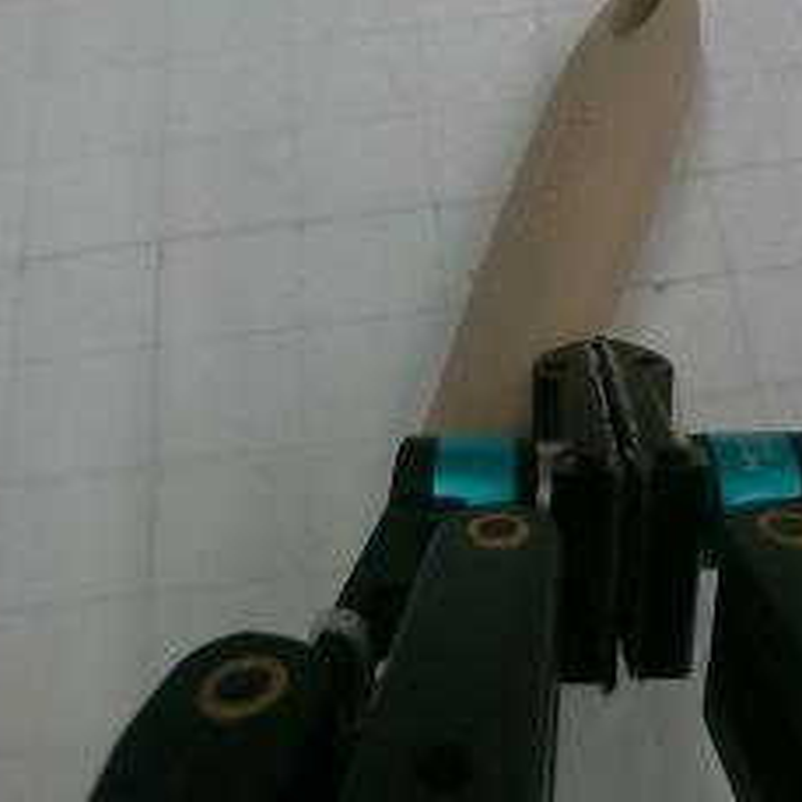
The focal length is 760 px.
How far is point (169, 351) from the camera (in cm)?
12.3
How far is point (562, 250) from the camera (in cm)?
9.4
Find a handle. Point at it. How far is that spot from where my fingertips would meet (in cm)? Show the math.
Where the fingertips would meet: pixel (575, 425), depth ≈ 11.2 cm
Handle: pixel (593, 166), depth ≈ 9.6 cm
Forward = object depth - fingertip depth = 9.6 - 11.2 = -1.6 cm
Right of the fingertips ≈ 0.1 cm
Down from the fingertips ≈ -3.4 cm
Total distance = √(forward² + right² + down²) = √((-1.6)² + 0.1² + (-3.4)²) = 3.8 cm
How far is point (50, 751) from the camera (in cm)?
10.5
